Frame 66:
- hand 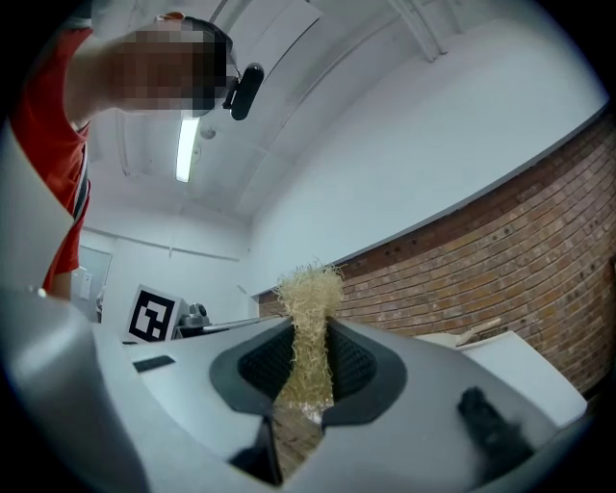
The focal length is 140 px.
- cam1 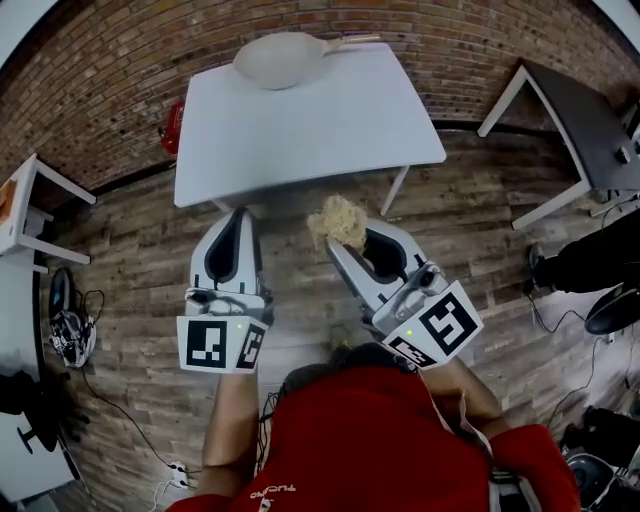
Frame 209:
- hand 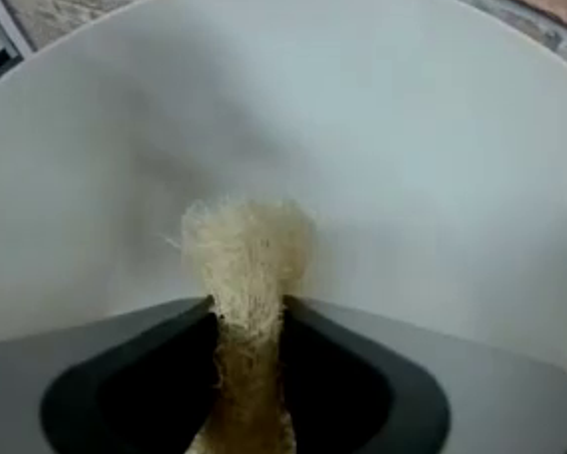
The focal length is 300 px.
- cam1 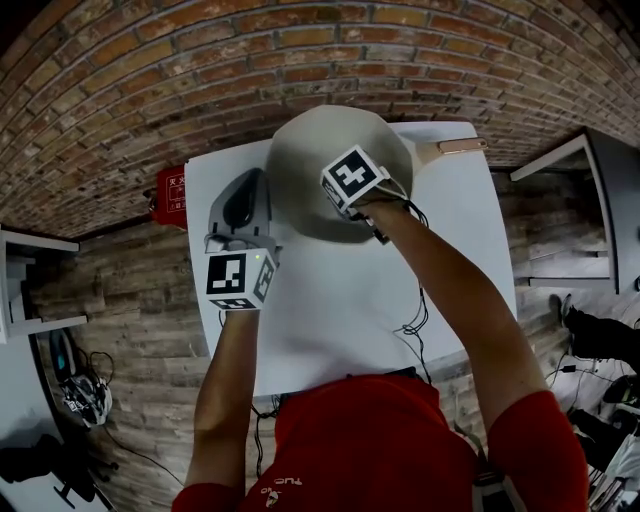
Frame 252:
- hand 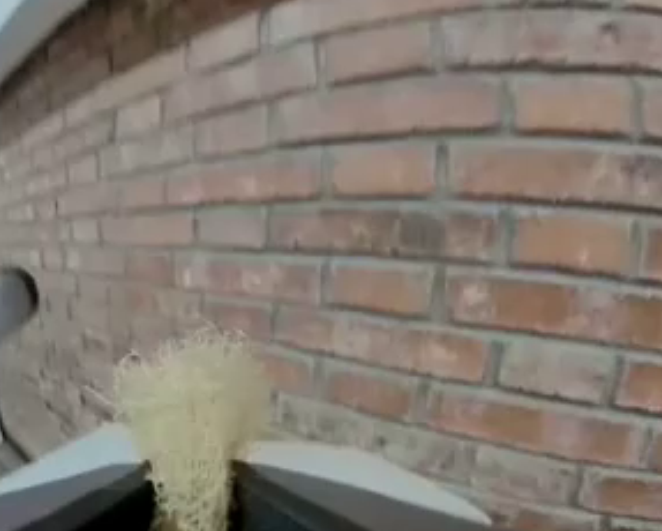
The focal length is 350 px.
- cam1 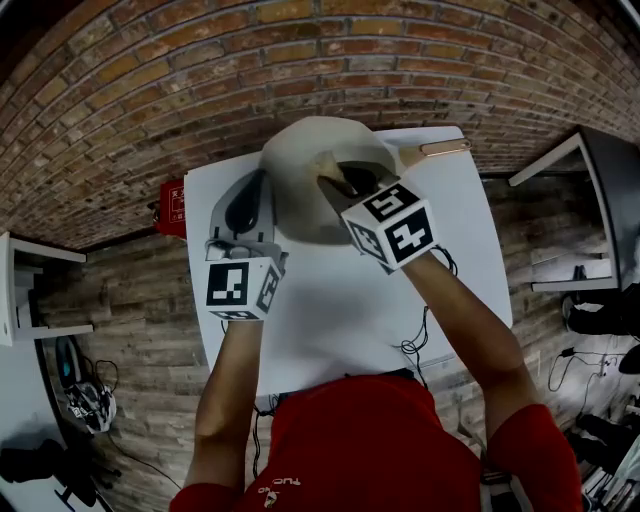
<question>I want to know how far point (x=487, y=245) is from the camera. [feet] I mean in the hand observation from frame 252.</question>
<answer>1.2</answer>
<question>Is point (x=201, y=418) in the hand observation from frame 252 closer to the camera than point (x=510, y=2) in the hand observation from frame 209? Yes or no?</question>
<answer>yes</answer>
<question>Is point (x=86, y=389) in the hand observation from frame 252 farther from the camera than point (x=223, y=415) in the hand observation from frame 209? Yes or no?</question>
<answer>yes</answer>
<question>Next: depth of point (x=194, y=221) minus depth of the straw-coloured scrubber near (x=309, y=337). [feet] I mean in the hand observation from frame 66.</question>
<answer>7.5</answer>
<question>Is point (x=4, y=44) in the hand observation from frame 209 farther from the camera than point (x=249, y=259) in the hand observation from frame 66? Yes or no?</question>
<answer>no</answer>
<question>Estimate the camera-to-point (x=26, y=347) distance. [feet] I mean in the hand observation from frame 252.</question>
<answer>2.6</answer>
